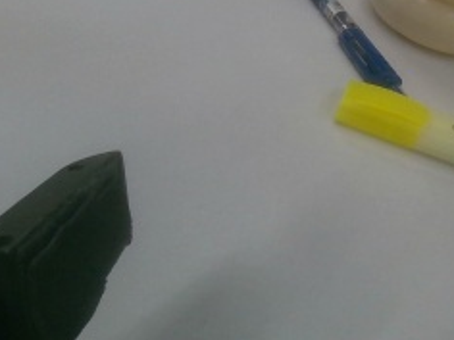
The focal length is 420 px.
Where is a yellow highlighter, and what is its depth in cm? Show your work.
Pixel: (376, 110)
Endpoints: (435, 157), (451, 115)
Apparent size = sqrt((451 - 435)^2 + (157 - 115)^2) = 45 px
Actual size ≈ 2.2 cm
Distance from the camera = focal length * actual size / apparent size = 420 * 2.2 / 45 = 20.5 cm
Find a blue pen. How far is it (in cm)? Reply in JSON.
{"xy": [376, 72], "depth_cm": 22.5}
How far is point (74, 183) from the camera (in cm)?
7.6
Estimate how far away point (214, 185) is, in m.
0.17
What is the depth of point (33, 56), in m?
0.20
